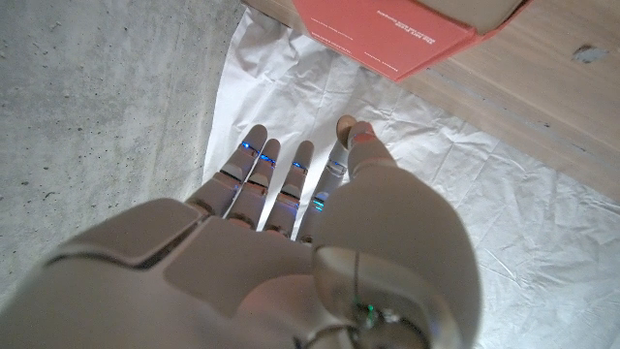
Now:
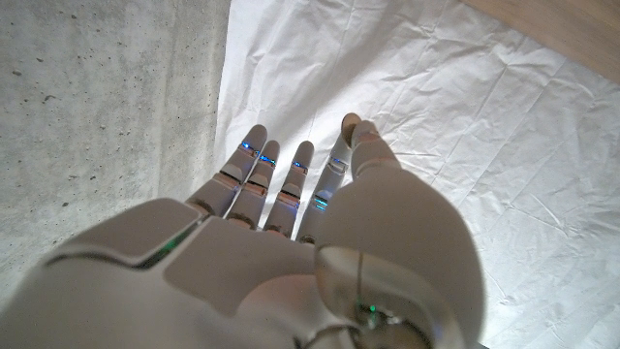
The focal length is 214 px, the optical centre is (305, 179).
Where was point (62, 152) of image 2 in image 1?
[54, 235]
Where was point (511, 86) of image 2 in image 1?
[458, 159]
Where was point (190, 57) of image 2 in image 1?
[180, 130]
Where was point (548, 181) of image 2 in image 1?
[498, 238]
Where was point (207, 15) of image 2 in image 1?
[197, 94]
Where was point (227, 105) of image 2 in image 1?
[212, 163]
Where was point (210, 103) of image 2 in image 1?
[197, 160]
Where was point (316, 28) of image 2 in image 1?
[293, 105]
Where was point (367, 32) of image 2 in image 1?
[337, 111]
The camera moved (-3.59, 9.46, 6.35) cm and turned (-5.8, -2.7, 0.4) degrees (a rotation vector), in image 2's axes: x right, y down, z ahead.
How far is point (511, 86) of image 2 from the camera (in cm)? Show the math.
Match in image 1: (458, 159)
Lens distortion: small, but non-square pixels can throw off triangulation
Depth by eye ≈ 53.7 cm
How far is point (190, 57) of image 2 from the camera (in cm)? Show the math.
Match in image 1: (180, 130)
Lens distortion: small, but non-square pixels can throw off triangulation
Depth by eye ≈ 53.5 cm
